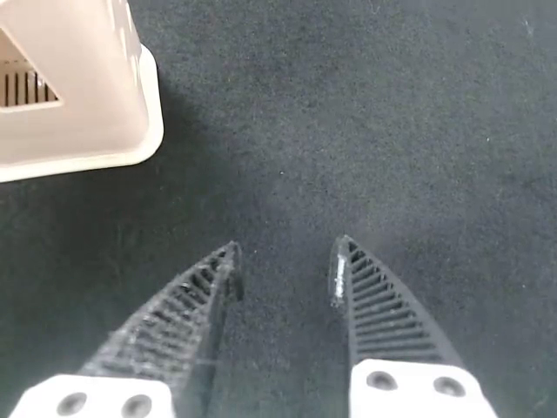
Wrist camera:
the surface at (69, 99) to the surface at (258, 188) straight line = 87 mm
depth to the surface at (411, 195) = 193 mm
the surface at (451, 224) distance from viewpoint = 191 mm
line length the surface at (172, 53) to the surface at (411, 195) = 141 mm
